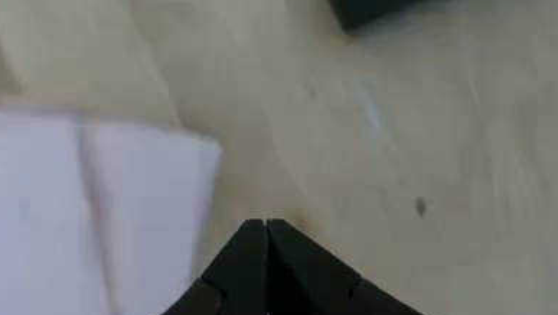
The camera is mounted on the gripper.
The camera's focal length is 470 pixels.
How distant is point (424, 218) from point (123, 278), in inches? 4.0
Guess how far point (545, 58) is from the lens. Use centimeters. 16.4
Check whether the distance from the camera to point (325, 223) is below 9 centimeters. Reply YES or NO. NO
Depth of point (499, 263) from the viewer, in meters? 0.166
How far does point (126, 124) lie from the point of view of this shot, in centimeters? 14.7
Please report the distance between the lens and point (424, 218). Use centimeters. 16.2
